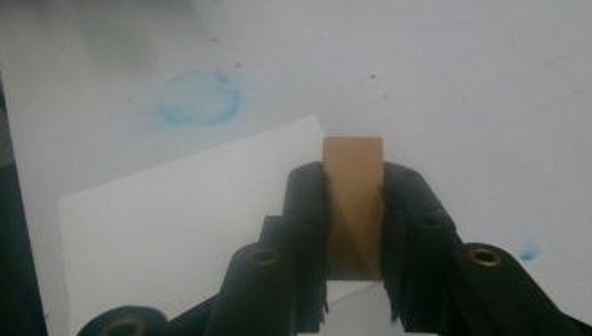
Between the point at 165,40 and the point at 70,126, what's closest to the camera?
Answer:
the point at 70,126
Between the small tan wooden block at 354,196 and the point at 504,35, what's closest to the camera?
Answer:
the small tan wooden block at 354,196
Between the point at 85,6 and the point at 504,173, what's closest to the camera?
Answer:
the point at 504,173
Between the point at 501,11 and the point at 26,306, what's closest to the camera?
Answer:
the point at 26,306
